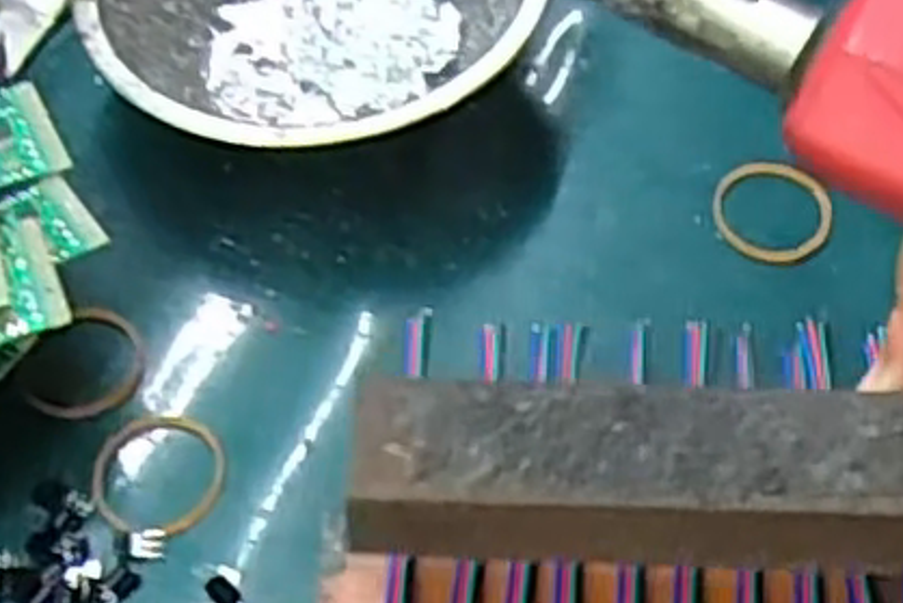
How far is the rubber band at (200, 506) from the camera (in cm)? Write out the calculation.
Endpoints: (91, 477), (226, 477)
Actual span: about 3.3 cm
Apparent span = 226 - 91 = 135 px
Focal length: about 1310 px
Distance = focal length * actual span / apparent span = 1310 * 3.3 / 135 = 32.0 cm
